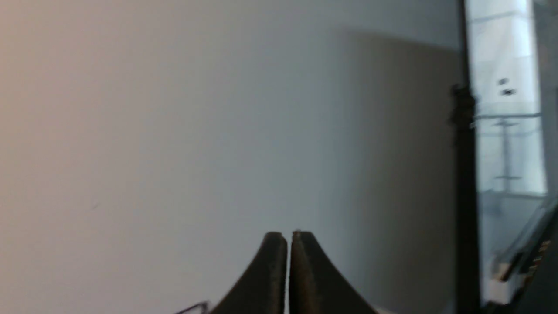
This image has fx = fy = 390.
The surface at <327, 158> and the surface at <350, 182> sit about 9.2 centimeters from each other.
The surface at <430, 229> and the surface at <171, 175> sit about 76.8 centimeters from each other.
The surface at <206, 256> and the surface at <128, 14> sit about 37.2 centimeters from each other.
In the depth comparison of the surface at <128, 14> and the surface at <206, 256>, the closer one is the surface at <128, 14>.
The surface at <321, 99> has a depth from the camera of 79.0 centimeters.
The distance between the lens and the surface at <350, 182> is 86.0 centimeters.
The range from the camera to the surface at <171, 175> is 57.4 centimeters.
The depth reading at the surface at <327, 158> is 80.9 centimeters.
